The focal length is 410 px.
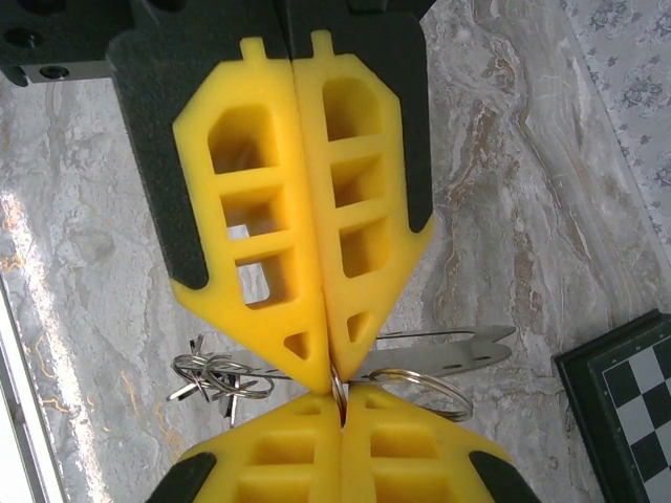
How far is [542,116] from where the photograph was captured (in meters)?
0.53

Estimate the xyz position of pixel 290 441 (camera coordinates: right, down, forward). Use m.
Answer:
(-0.008, 0.034, 0.072)

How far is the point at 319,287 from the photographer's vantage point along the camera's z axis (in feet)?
0.25

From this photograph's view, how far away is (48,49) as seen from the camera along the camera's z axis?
3.17 inches

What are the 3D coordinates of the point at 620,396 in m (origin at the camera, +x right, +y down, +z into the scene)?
(0.303, 0.155, 0.433)

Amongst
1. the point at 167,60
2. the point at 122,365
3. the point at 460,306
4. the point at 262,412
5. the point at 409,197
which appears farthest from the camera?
the point at 460,306

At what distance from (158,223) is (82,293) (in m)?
0.34

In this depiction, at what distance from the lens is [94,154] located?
0.37 meters

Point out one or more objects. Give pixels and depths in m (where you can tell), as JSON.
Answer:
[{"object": "flat grey metal tag", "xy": [472, 351]}, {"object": "chessboard", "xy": [629, 403], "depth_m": 0.435}, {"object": "keyring", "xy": [421, 392]}]

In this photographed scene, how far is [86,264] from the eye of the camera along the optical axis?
35.3 cm

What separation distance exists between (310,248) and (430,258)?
0.39m

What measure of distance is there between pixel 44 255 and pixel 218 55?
14.39 inches

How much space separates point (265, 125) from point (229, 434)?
53mm

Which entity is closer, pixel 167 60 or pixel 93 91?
pixel 167 60

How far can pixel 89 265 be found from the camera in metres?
0.35

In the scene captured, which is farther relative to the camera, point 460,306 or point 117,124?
point 460,306

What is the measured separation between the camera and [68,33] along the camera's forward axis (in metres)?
0.08

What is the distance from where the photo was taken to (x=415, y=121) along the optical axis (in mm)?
79
